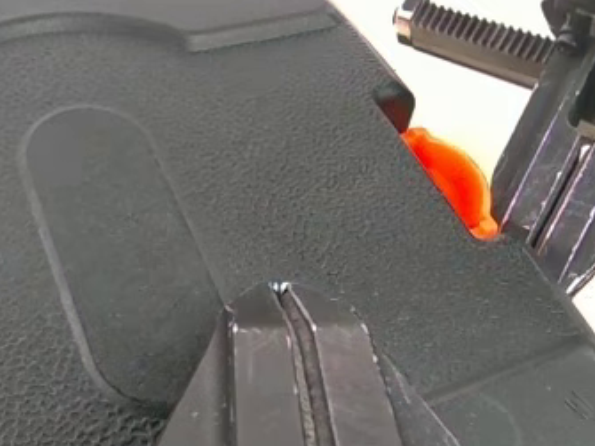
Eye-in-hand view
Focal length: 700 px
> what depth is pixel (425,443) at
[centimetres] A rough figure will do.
9 centimetres.
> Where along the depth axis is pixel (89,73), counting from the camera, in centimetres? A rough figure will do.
13 centimetres.
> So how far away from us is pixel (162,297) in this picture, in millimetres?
105 millimetres.
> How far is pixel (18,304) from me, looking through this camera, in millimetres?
99 millimetres.
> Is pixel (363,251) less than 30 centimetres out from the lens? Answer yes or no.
Yes.
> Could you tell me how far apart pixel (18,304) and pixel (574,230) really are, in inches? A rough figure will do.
4 inches.
